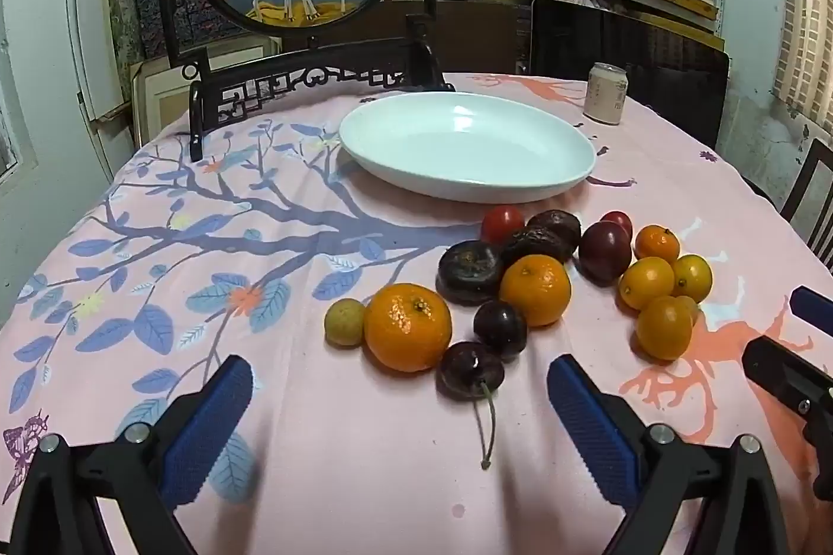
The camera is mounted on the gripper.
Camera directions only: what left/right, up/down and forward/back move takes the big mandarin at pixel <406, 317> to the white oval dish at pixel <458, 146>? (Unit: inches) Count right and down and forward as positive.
2.4, -5.6, 8.0
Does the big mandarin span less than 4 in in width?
Yes
